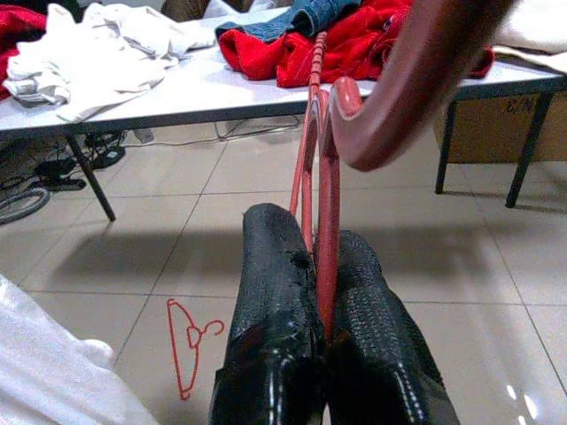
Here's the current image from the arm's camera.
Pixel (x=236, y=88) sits 20.6 in from the camera.
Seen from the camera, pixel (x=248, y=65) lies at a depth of 20.6 in.
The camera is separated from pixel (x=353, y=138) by 2.3 in.
